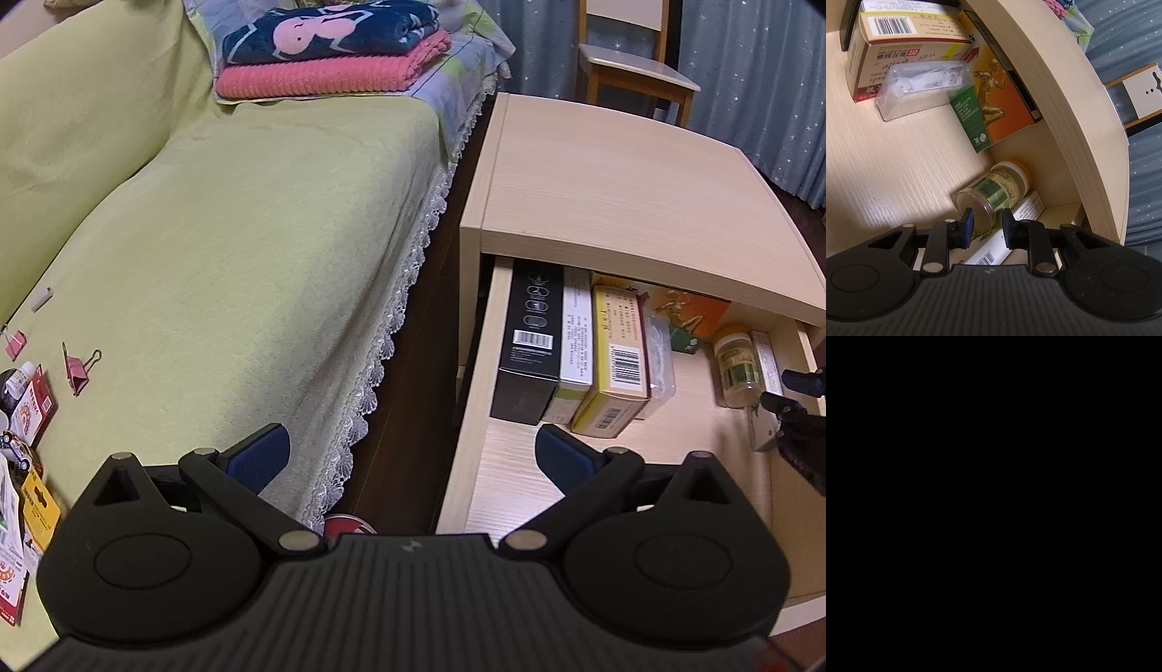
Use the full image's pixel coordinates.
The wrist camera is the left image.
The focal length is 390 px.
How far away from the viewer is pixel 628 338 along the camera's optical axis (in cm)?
25.9

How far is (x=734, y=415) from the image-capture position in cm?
27.7

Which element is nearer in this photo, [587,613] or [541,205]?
[587,613]

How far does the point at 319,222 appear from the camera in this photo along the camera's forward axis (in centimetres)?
39.8

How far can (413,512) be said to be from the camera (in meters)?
0.589

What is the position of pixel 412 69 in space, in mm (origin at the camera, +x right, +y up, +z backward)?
(-6, 548, -610)

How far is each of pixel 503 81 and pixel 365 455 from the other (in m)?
1.522

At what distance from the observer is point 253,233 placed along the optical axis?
0.384 metres

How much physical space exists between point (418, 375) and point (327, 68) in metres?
0.645

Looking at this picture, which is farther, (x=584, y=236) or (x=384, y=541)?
(x=584, y=236)

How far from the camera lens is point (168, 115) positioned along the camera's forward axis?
0.579 metres

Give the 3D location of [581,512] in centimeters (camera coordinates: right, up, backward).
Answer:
(3.4, -3.3, -6.9)

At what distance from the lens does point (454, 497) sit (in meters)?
0.200

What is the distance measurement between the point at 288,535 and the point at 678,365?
1.254 feet

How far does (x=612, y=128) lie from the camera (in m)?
0.373

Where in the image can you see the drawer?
[516, 465]

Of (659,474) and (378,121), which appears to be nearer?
(659,474)

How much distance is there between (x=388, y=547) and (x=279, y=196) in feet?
1.482
